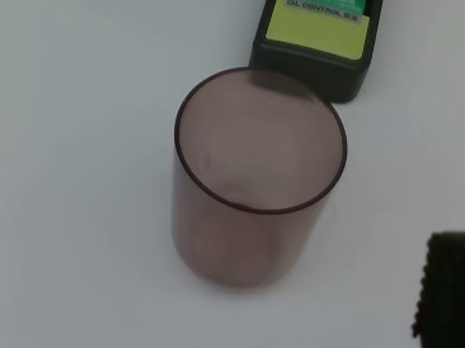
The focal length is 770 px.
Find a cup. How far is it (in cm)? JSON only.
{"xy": [261, 142], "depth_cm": 36.1}
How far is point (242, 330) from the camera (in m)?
0.37
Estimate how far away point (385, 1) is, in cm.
49.0
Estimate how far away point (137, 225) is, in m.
0.40
